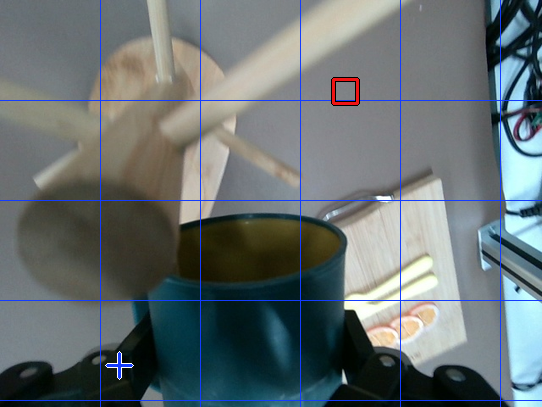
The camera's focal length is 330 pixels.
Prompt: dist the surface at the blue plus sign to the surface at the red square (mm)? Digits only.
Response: 319

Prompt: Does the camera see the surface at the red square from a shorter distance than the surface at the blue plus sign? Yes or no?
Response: no

